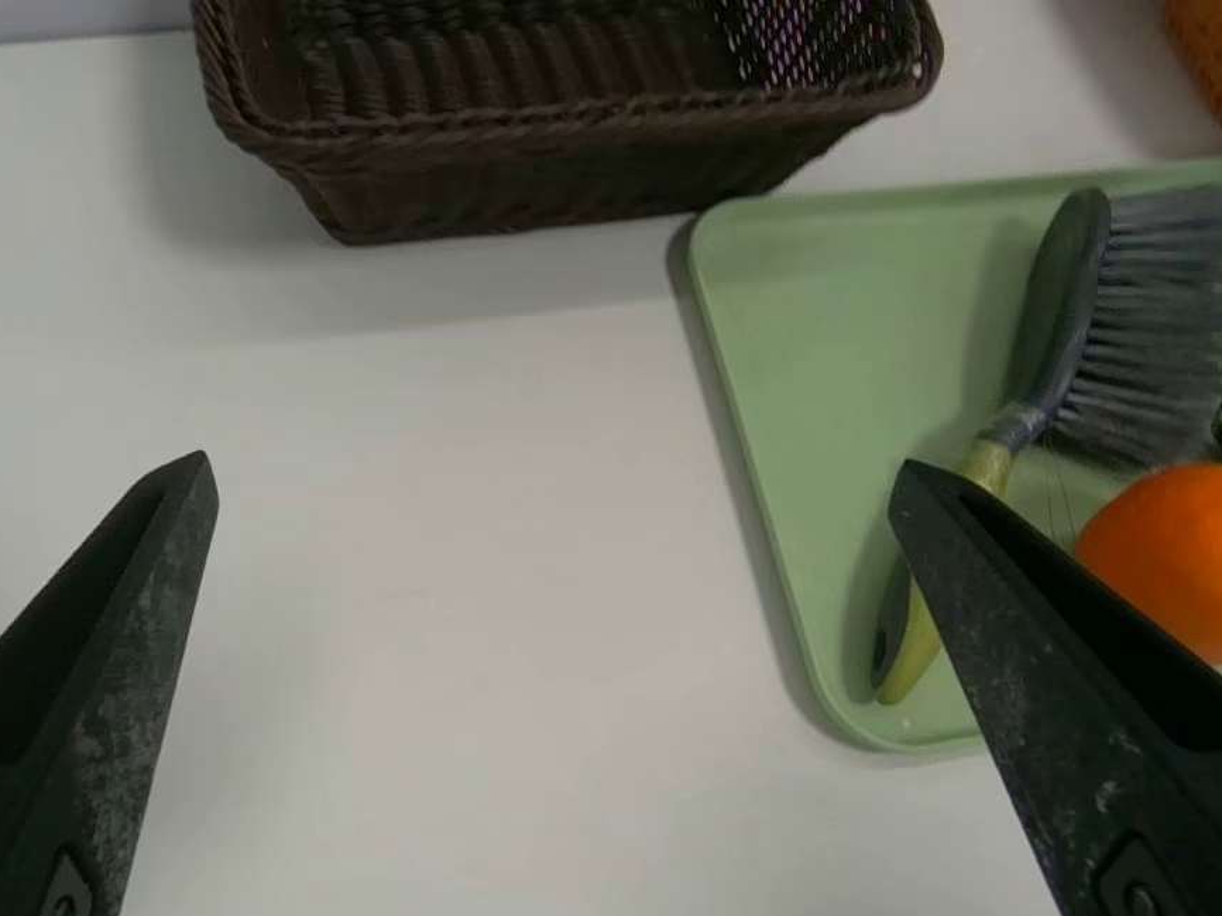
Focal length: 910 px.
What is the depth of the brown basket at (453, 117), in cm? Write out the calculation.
Actual size ≈ 26.0 cm
Opposite edges: (218, 121), (865, 121)
Apparent size = 865 − 218 = 647 px
Depth = focal length × actual size ÷ apparent size = 910 × 26.0 ÷ 647 = 36.6 cm
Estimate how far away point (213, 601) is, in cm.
36.4
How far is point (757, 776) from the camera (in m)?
0.341
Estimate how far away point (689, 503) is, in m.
0.388
